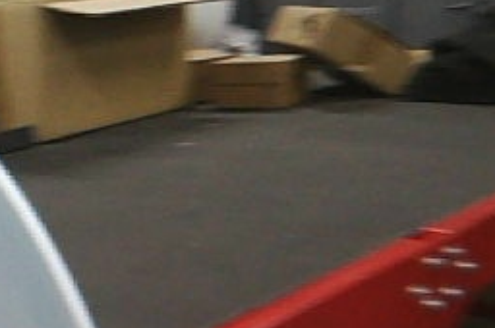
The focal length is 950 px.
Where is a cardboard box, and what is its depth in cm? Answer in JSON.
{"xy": [335, 35], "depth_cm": 194.8}
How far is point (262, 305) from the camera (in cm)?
95.4
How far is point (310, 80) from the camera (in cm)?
203.6
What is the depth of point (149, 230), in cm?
123.8
